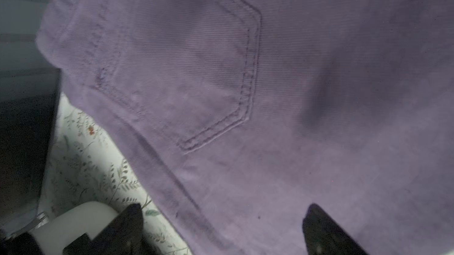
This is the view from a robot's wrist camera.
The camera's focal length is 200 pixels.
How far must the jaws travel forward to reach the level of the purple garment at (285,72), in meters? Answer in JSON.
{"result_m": 0.051}
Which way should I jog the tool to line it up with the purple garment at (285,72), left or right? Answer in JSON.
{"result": "right"}
